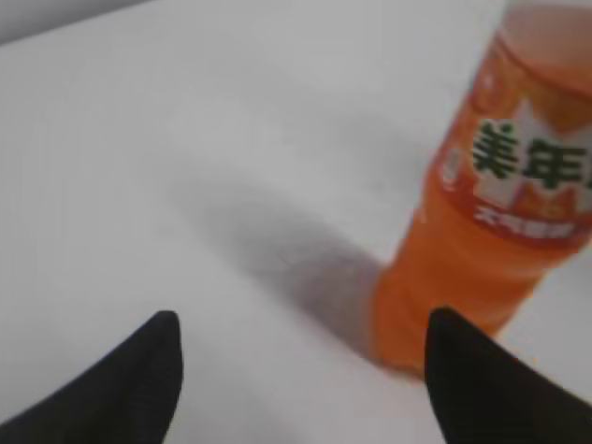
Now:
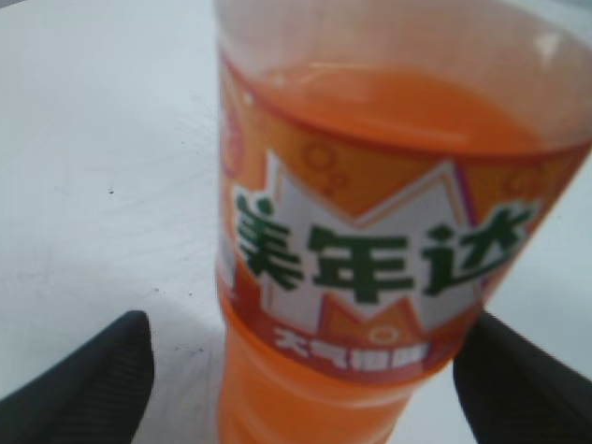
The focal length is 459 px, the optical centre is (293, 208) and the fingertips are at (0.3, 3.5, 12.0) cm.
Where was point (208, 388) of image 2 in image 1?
[356, 287]
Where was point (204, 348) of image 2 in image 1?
[353, 261]
